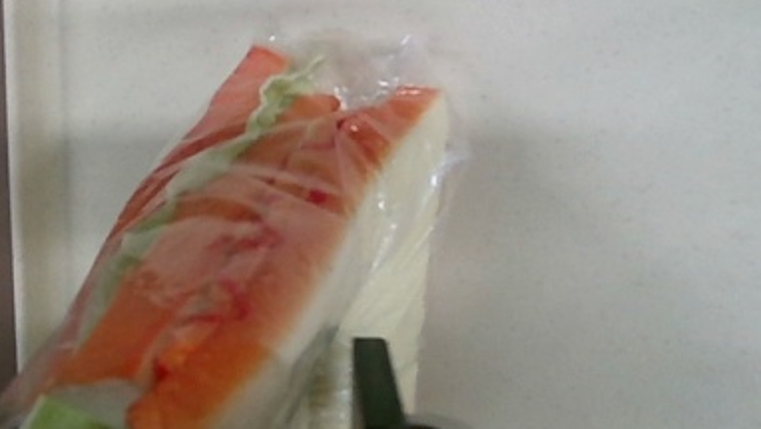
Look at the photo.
**Give the up/down error between the gripper's forward axis and the sandwich seen at [242, 258], measured in the wrist camera view. Tell me briefly.**
1.4 inches up relative to the gripper axis.

